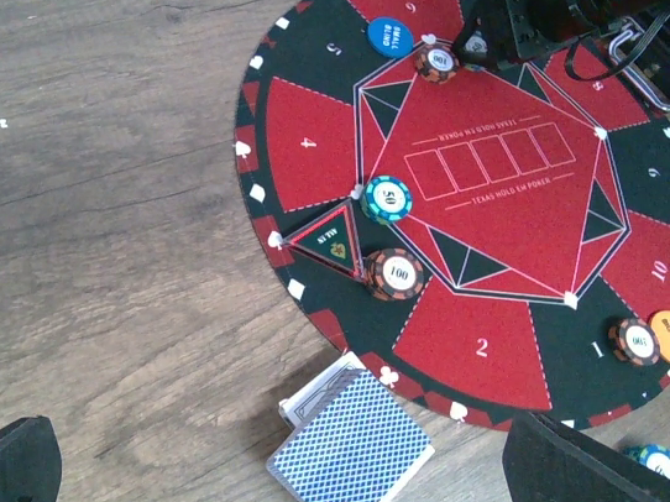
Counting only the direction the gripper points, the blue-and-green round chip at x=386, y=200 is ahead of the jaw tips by 0.311 m.
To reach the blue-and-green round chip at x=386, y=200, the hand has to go right.
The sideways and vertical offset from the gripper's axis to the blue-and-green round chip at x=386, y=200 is 0.086 m to the right and 0.046 m down.
